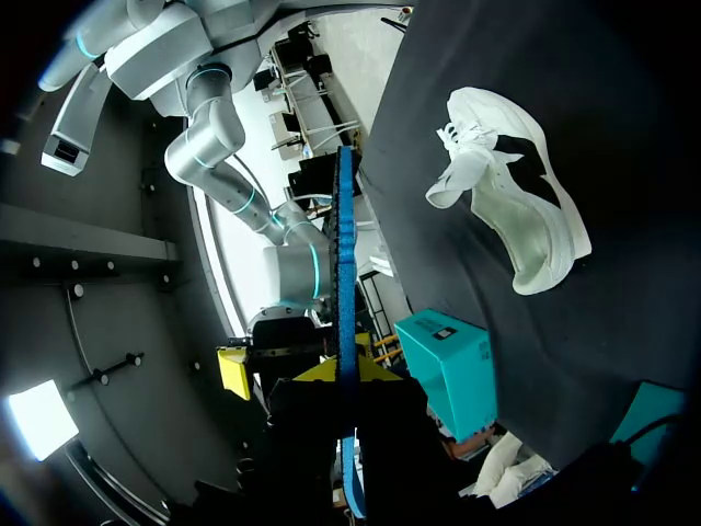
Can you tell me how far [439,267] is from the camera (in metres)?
0.61

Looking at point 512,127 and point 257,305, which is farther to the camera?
point 257,305

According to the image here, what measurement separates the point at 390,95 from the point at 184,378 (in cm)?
342.8

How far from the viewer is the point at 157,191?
2580 millimetres

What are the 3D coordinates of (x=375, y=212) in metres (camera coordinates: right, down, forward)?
(0.121, -0.258, 1.030)

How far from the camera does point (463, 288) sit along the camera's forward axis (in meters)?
0.52

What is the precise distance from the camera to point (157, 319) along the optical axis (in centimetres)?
216.8

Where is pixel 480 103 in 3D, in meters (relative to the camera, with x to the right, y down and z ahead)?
(0.168, -0.211, 0.203)

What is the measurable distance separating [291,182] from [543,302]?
2.23 metres

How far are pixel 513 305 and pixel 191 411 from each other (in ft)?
10.96

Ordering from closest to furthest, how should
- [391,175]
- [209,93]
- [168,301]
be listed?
[209,93], [391,175], [168,301]

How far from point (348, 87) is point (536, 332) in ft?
10.72

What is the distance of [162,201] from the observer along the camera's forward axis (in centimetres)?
261.8

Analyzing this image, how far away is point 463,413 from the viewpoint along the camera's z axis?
1.464ft

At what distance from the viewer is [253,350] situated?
19.9 centimetres

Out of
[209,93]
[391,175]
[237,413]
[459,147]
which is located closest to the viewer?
[459,147]

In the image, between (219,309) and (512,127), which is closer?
(512,127)

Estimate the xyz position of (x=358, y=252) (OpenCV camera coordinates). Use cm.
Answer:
(14.6, -23.4, 337.7)

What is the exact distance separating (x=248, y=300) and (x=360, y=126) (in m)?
2.96

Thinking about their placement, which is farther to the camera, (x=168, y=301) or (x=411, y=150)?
(x=168, y=301)

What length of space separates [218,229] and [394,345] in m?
3.21

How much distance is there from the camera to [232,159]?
314.4 centimetres

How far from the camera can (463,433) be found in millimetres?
447
